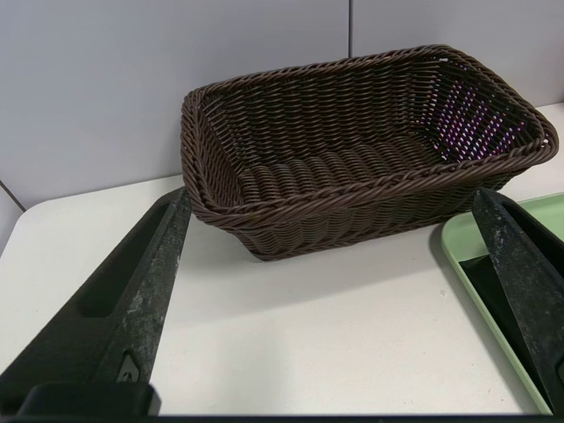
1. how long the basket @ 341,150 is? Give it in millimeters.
Around 295 mm.
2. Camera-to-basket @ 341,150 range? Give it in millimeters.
Around 448 mm.
